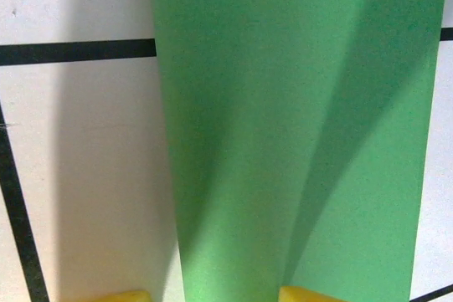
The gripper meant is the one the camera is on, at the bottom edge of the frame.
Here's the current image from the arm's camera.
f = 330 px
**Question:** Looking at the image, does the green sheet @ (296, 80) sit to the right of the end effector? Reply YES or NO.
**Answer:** YES.

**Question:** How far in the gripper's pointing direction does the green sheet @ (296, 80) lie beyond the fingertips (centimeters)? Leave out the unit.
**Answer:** 2.1

